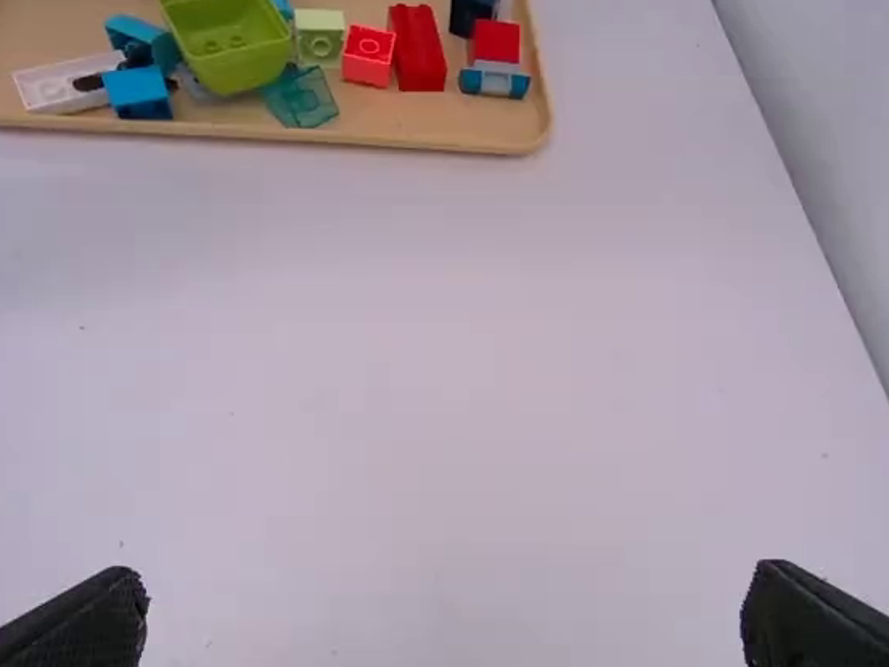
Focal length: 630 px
(1) The red block at (420, 63) — how much sideways and how much up or down to line up? I need it in cm. No need to be exact.
Solution: Translate 2 cm to the left and 7 cm up.
(2) Give me the in-plane correction for aiming the gripper at the green block at (320, 28). I need it in cm. No need to be exact.
Solution: Needs 8 cm to the left and 9 cm up to point at the green block at (320, 28).
(3) how much further forward from the fingertips to the red block at (420, 63)
I need it in cm. No need to be exact.
Solution: 40 cm along the approach axis.
